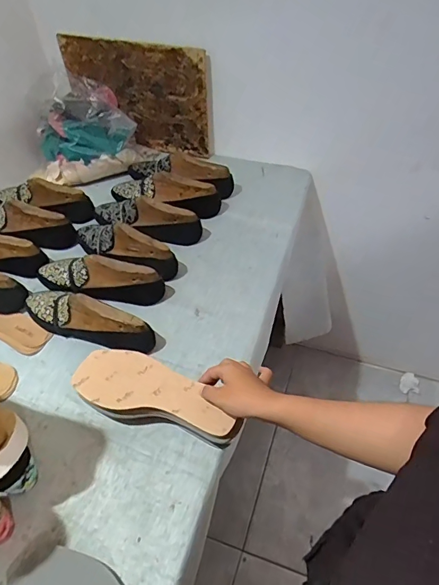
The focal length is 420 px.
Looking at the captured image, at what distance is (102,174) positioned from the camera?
100.4cm

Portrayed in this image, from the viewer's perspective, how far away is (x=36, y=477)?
0.577 meters

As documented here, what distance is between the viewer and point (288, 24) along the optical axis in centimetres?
56.2

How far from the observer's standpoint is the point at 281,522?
1.204 meters

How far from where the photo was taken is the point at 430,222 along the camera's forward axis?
3.262 ft

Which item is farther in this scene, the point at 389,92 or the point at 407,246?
the point at 407,246

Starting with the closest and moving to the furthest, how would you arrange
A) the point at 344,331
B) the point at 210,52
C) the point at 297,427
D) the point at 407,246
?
the point at 297,427, the point at 210,52, the point at 407,246, the point at 344,331

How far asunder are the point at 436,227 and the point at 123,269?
2.427 ft

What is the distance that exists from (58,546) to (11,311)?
0.413 m

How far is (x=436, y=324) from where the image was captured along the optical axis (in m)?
1.231

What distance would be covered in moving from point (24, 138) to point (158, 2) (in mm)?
443

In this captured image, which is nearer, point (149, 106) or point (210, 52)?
point (210, 52)

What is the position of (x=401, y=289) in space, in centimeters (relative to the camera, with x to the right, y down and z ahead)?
(52.5, -1.0, 121.6)

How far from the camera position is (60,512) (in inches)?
21.93

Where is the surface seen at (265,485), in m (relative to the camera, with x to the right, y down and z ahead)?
(0.137, 0.571, 1.251)

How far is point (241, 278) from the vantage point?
0.807 m

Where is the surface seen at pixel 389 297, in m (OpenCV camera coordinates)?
(0.506, 0.015, 1.256)

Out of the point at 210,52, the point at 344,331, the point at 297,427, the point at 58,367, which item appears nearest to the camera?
the point at 297,427

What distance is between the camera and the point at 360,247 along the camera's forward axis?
117.2cm

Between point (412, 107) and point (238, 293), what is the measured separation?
1.375 ft

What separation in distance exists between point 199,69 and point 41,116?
1.259 ft

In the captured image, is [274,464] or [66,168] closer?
[66,168]

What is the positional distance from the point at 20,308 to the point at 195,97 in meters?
0.591
